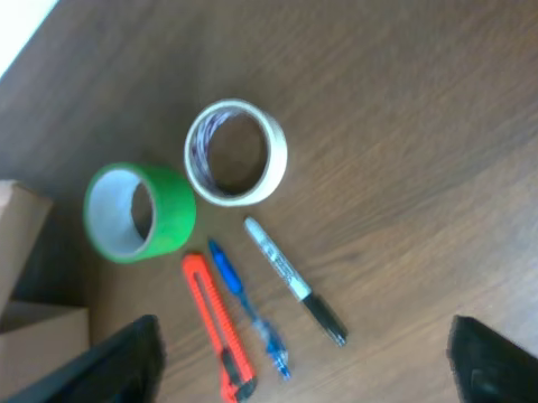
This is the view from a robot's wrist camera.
Prompt: How much is the width of the green tape roll? Answer in mm.
Response: 99

